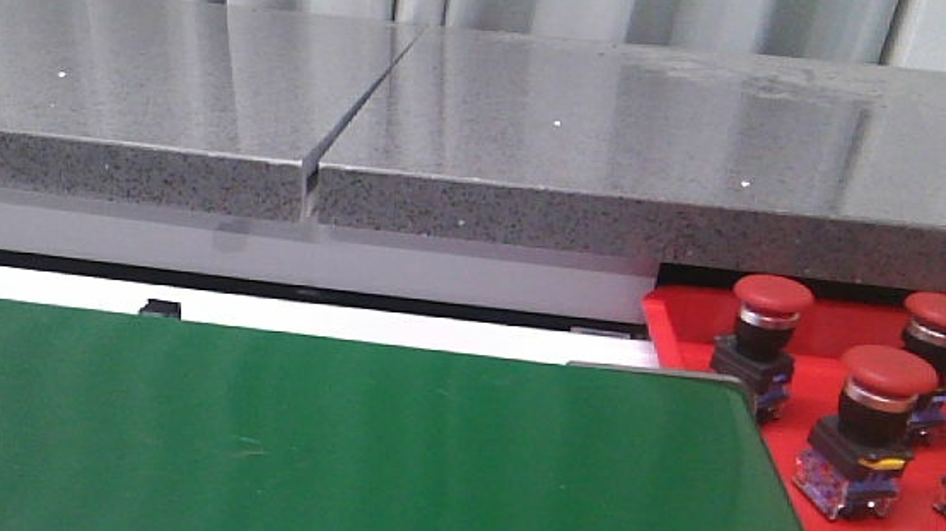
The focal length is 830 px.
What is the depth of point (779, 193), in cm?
51.1
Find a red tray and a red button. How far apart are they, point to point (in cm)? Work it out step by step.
Red tray: at (685, 318), depth ≈ 52.8 cm
Red button: at (765, 292), depth ≈ 42.4 cm
Gap across the image ≈ 0.6 cm
Depth gap = 52.8 - 42.4 = 10.4 cm
Straight-line distance = √(gap across the image² + depth gap²) = √(0.6² + 10.4²) = 10.4 cm
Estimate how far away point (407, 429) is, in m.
0.317
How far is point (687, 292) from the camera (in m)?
0.520
